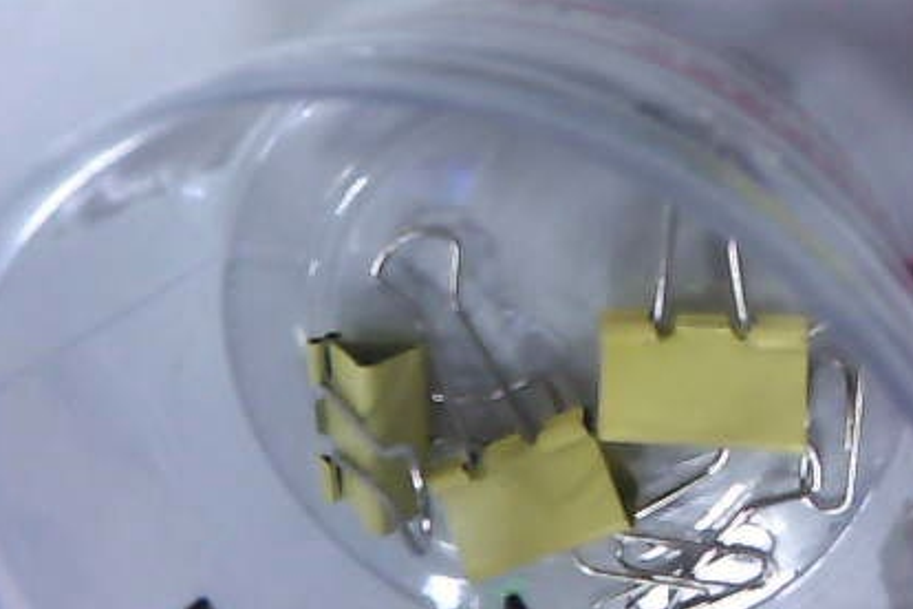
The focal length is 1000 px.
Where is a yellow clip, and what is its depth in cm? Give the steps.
Pixel: (543, 497)
Opposite edges: (450, 530), (606, 464)
Span in pixels = √((606 - 450)² + (530 - 464)²) = 169 px
Real span ≈ 2.5 cm
Depth = focal length × real span / span in pixels = 1000 × 2.5 / 169 = 14.8 cm
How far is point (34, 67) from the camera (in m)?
0.15
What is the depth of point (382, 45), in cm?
13.9
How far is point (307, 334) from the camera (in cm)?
15.6
